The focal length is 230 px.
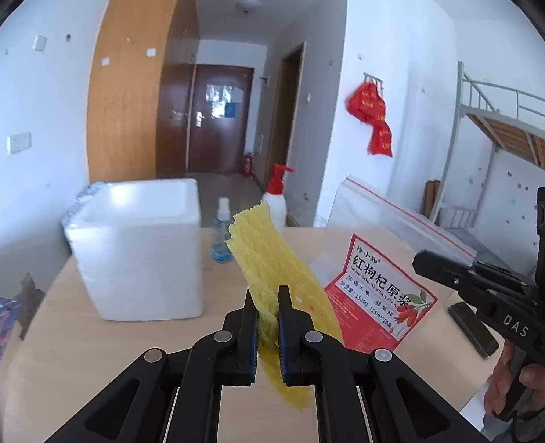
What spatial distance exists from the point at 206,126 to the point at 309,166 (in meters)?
2.499

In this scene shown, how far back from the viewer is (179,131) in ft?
8.146

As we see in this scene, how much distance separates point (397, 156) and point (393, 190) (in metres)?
0.335

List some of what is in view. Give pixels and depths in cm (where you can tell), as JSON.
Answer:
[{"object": "bag", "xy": [386, 217], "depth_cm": 17.0}, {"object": "white foam box", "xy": [136, 246], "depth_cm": 21.5}, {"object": "beige table", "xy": [81, 345]}, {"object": "yellow foam net sleeve", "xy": [265, 254]}, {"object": "small blue spray bottle", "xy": [222, 235]}]

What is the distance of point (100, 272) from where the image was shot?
0.710ft

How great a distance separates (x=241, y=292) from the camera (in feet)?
1.225

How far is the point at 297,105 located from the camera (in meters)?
2.151

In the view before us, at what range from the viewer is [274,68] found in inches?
111.24

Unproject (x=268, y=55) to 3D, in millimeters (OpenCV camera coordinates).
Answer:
(-44, -2863, 3123)

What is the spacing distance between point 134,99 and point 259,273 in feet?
5.511

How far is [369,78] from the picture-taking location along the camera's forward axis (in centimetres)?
143.0

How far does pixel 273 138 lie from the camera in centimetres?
290.7

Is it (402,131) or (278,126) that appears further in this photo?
(278,126)

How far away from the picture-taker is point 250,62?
328.3cm

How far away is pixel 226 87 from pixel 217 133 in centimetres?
87.4

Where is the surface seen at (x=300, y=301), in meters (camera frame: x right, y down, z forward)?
(0.015, 0.040, 0.109)

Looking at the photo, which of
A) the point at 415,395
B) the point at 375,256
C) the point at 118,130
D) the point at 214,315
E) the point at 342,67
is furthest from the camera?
the point at 342,67

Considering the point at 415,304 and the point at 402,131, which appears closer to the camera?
the point at 415,304
